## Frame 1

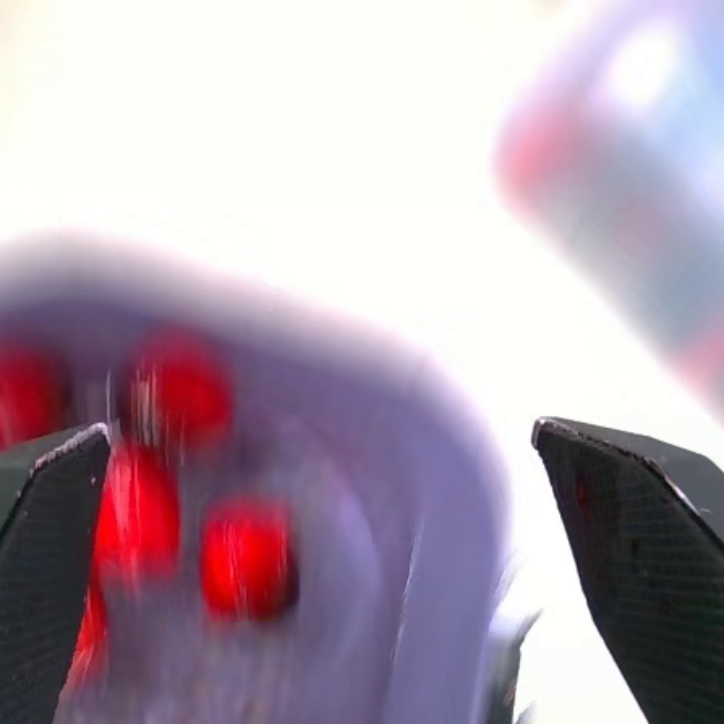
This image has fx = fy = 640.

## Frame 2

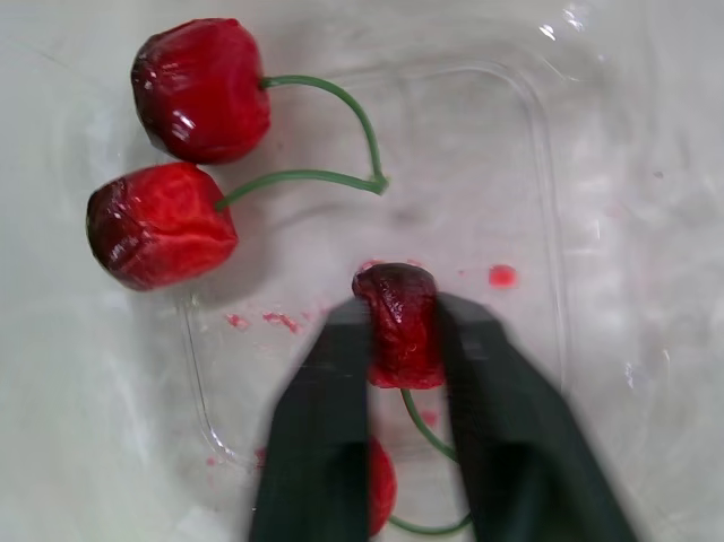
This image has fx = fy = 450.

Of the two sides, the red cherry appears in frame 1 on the left.
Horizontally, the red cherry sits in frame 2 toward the left.
